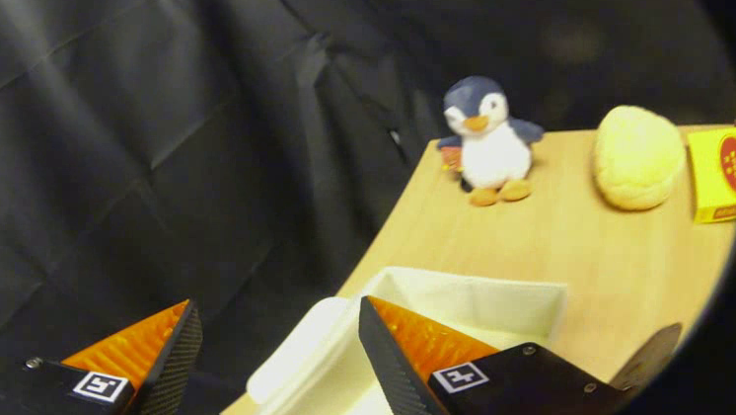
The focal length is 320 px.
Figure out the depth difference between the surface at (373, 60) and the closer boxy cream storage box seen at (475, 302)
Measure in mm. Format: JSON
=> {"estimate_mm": 506}
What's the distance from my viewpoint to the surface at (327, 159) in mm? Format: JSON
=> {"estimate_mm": 916}
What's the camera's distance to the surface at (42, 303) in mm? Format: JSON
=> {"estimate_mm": 378}
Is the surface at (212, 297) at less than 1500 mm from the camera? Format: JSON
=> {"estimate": true}
